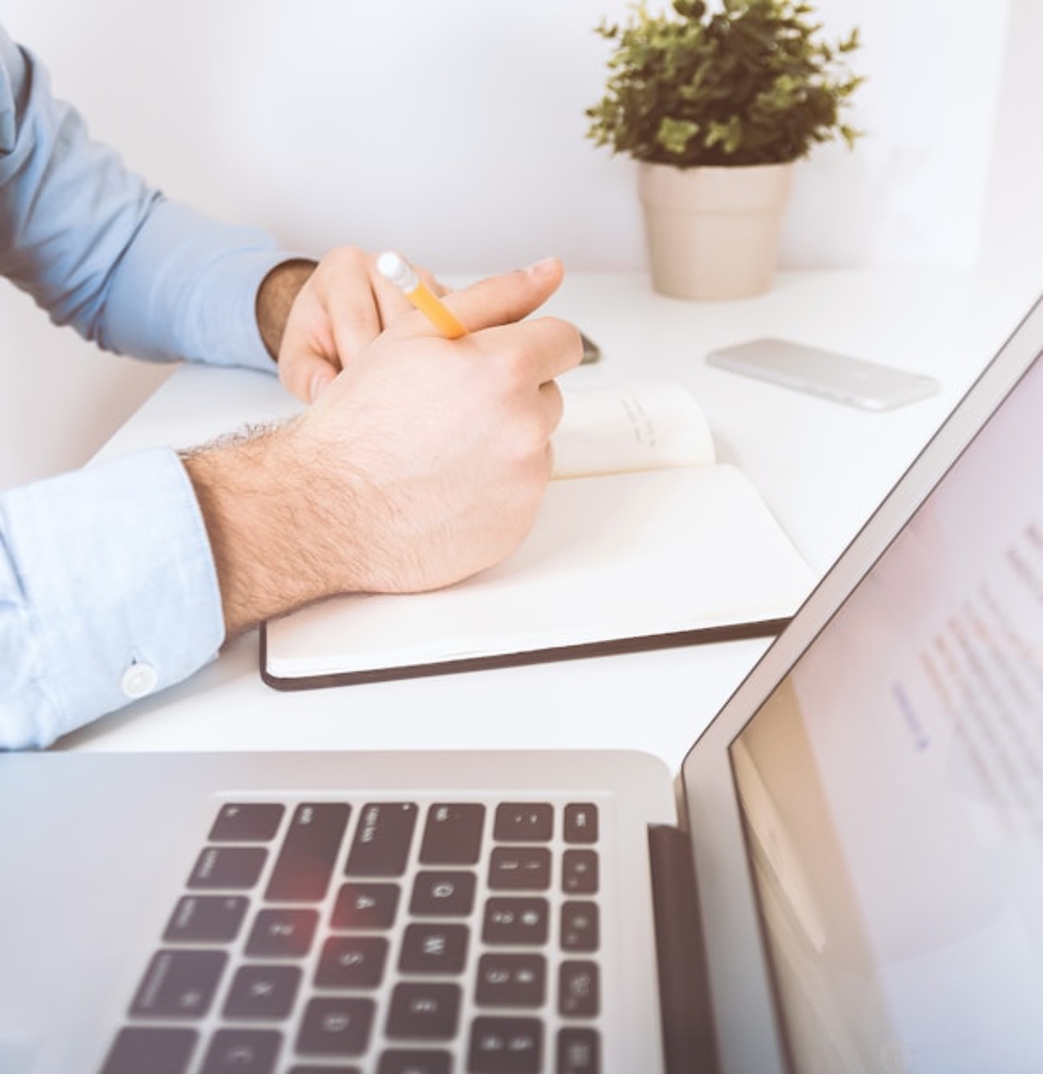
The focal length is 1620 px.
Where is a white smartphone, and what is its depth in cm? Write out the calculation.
Position in the image: (825, 374)
Endpoints: (711, 351), (933, 393)
Span in pixels = √((933 - 711)² + (393 - 351)²) = 226 px
Real span ≈ 10.5 cm
Depth = focal length × real span / span in pixels = 1620 × 10.5 / 226 = 75.3 cm
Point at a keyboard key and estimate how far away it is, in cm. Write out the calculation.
Position in the image: (308, 852)
Endpoints: (286, 901), (331, 802)
Span in pixels = √((331 - 286)² + (901 - 802)²) = 109 px
Real span ≈ 3.0 cm
Depth = focal length × real span / span in pixels = 1620 × 3.0 / 109 = 44.6 cm
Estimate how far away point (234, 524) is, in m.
0.557
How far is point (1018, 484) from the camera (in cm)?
42.7
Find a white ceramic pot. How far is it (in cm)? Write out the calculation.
Position in the image: (713, 228)
Endpoints: (649, 245), (785, 209)
Span in pixels = √((785 - 649)² + (245 - 209)²) = 141 px
Real span ≈ 7.7 cm
Depth = focal length × real span / span in pixels = 1620 × 7.7 / 141 = 88.5 cm
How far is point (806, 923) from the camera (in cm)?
43.0
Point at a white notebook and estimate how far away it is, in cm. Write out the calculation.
Position in the image: (582, 563)
Endpoints: (267, 677), (758, 496)
Span in pixels = √((758 - 267)² + (677 - 496)²) = 523 px
Real span ≈ 18.4 cm
Depth = focal length × real span / span in pixels = 1620 × 18.4 / 523 = 57.0 cm
